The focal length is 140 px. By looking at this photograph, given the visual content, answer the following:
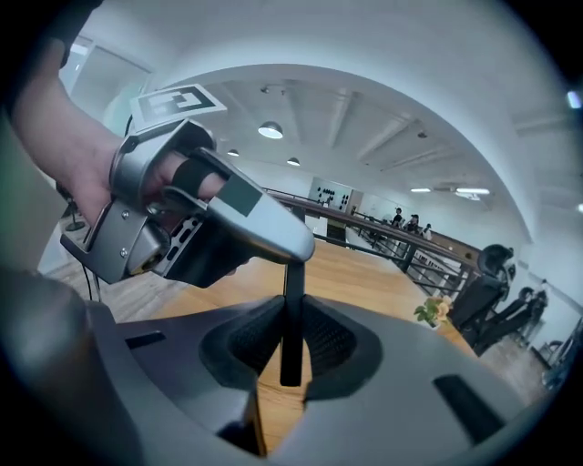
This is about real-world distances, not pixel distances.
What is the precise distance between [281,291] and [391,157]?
5.706 m

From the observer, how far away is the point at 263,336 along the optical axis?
63mm

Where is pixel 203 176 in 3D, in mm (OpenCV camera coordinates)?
(-66, -40, 86)

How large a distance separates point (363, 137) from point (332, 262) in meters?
4.891

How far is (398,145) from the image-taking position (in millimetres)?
3153

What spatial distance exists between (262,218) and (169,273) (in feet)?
0.353

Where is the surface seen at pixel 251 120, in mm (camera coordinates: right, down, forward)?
(-1401, -3699, 3812)

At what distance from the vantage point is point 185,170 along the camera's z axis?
0.267ft

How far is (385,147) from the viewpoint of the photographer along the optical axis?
11.877 feet

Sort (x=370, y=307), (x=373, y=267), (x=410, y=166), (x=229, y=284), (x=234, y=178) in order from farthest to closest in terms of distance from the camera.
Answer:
1. (x=410, y=166)
2. (x=373, y=267)
3. (x=370, y=307)
4. (x=229, y=284)
5. (x=234, y=178)

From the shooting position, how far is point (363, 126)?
3.187 metres

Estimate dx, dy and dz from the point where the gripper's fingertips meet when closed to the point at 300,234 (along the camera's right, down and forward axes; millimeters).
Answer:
(12, -50, 3)

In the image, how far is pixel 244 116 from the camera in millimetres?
3599

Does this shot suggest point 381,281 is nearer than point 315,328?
No

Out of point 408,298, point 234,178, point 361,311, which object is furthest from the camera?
point 408,298

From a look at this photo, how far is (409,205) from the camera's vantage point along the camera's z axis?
16.534 ft

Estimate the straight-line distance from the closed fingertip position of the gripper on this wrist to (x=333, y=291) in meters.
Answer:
0.394

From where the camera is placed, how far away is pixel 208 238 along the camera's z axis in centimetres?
10.8

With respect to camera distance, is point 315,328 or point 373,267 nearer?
point 315,328

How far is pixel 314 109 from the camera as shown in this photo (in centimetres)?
302.8

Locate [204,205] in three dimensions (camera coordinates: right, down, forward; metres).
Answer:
(-0.061, -0.017, 0.084)

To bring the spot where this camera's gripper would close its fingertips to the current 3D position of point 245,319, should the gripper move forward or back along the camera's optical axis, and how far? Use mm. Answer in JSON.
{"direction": "back", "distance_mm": 51}

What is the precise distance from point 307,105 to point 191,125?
14.230ft

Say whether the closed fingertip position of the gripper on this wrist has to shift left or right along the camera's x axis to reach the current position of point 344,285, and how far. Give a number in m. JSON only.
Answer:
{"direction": "right", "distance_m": 0.203}

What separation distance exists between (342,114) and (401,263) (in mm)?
3912

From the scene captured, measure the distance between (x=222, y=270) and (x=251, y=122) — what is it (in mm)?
5490
